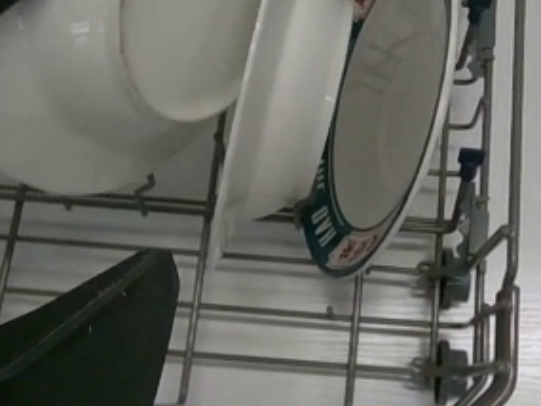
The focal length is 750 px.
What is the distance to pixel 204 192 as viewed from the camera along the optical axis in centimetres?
45.8

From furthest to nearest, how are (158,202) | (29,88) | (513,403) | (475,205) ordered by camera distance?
(158,202) → (513,403) → (475,205) → (29,88)

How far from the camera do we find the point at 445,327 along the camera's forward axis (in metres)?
0.419

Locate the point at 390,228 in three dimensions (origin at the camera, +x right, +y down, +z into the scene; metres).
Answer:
(0.050, 0.011, 0.306)

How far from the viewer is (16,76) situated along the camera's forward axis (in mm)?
261

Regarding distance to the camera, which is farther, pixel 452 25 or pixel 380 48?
pixel 380 48

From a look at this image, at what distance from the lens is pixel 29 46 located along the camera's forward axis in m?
0.257

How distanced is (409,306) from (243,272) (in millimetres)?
98

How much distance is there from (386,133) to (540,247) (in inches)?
6.02

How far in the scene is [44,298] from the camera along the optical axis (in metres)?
0.453

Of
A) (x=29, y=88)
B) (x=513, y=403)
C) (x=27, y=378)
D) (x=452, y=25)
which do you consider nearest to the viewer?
(x=27, y=378)

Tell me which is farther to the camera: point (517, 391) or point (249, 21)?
point (517, 391)

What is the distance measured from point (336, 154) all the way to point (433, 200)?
0.085 meters

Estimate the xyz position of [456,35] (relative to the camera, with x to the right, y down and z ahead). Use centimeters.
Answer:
(7.5, -6.8, 29.2)

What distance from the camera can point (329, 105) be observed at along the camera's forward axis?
326mm

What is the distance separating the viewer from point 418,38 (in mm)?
332

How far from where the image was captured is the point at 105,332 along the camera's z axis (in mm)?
117

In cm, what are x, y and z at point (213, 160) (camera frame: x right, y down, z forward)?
(-3.3, -2.6, 45.8)

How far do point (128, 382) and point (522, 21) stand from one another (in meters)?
0.420

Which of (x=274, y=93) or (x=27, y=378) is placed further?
(x=274, y=93)

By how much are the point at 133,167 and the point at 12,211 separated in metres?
0.179

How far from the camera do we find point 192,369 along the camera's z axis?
43.8 centimetres
